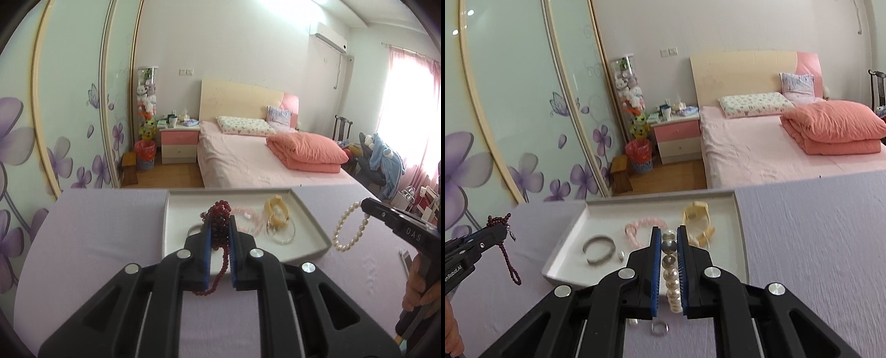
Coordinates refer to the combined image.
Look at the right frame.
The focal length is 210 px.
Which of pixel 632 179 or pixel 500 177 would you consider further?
pixel 632 179

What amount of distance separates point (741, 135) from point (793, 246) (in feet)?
3.980

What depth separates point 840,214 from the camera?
0.287 metres

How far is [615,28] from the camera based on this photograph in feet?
5.734

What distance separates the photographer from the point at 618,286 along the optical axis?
2.55 inches

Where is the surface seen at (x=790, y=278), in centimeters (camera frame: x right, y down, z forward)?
(17.6, 14.1, 23.0)

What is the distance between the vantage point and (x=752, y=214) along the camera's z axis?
35.7 centimetres

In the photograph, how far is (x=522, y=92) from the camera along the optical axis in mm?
907

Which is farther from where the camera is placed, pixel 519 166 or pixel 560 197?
pixel 560 197

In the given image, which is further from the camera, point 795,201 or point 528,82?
point 528,82

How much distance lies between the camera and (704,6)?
1.537 metres

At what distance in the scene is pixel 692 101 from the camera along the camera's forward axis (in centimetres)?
212.0

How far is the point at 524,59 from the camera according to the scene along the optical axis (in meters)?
0.882

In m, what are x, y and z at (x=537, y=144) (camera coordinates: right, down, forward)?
(-0.755, -0.203, 1.054)

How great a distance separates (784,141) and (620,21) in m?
1.972

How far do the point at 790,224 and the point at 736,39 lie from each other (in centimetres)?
211.0

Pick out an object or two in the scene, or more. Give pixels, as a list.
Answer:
- pearl bracelet (671, 279)

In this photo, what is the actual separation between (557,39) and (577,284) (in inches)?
62.52
